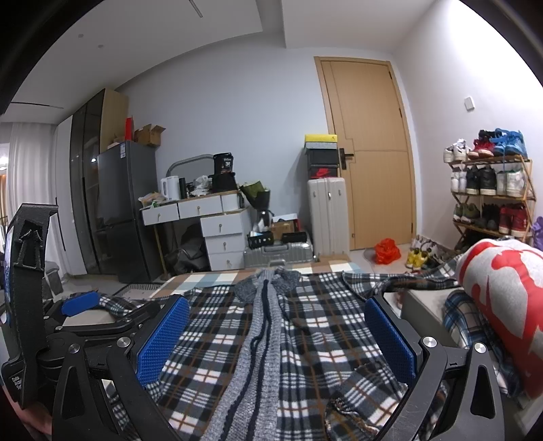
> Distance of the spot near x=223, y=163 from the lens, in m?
1.5 metres
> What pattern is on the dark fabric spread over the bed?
A black and white plaid
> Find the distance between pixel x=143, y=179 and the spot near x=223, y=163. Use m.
0.9 metres
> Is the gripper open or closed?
The gripper is open.
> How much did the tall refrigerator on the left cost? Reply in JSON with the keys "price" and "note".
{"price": null, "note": "The price can't be told from the photo."}
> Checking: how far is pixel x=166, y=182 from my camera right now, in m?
1.5 metres
